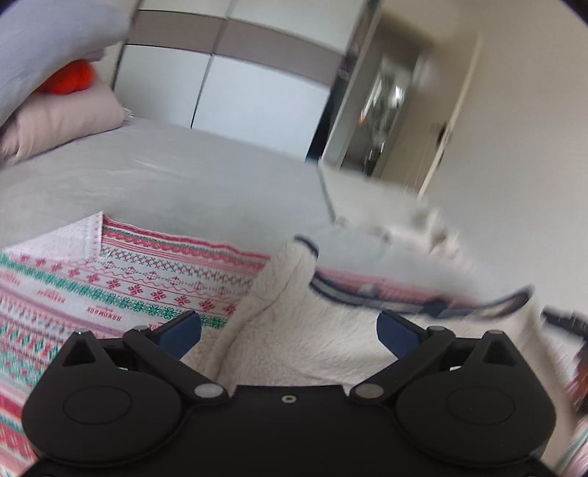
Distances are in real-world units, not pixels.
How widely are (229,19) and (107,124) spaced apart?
1.329 m

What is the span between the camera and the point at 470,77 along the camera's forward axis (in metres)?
1.441

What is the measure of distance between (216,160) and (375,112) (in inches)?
128.63

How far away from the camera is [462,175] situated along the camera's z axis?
5.228ft

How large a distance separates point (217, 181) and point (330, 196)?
34.0cm

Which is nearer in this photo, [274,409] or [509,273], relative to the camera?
[274,409]

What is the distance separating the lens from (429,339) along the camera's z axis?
0.088m

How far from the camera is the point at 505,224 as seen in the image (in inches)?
48.69

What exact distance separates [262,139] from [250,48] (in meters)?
0.683

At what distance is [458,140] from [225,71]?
1730 mm

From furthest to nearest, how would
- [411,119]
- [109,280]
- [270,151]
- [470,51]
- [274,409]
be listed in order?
[411,119]
[470,51]
[270,151]
[109,280]
[274,409]

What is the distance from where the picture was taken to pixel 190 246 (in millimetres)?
394

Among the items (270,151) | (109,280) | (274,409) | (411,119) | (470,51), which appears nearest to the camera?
(274,409)

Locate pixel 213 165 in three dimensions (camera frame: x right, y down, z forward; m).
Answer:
(-0.217, -0.245, 0.751)

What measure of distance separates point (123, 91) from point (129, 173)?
5.464 feet

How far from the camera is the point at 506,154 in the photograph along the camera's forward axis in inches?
48.31

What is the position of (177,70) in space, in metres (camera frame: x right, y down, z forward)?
(-0.781, -1.262, 1.518)

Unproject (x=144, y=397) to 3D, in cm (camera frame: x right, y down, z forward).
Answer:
(-3.5, 3.6, 5.3)

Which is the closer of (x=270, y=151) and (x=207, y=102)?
(x=270, y=151)

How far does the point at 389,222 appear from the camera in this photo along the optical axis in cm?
75.8

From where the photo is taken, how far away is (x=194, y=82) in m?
1.581

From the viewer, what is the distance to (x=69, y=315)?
210mm

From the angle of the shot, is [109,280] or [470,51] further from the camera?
[470,51]
